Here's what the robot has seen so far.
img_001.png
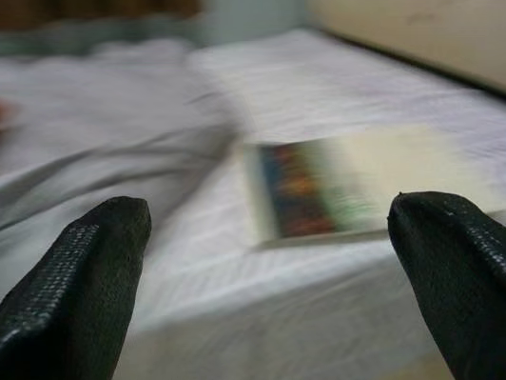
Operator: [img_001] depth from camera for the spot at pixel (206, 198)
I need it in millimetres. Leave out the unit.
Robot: 469
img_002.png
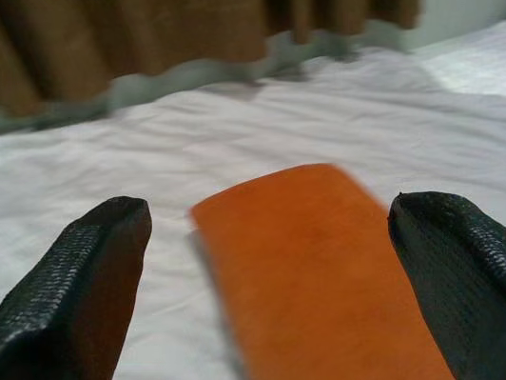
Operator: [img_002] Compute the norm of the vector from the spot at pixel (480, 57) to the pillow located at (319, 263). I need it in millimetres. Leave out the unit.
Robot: 873
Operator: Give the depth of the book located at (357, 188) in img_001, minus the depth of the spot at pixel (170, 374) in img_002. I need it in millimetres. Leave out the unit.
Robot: 82
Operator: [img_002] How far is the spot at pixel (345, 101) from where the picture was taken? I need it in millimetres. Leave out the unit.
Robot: 799
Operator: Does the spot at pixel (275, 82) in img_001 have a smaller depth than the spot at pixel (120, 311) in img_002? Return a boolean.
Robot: False
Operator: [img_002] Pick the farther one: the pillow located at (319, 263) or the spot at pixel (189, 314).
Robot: spot at pixel (189, 314)
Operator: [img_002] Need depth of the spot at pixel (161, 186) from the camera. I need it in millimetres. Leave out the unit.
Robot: 653
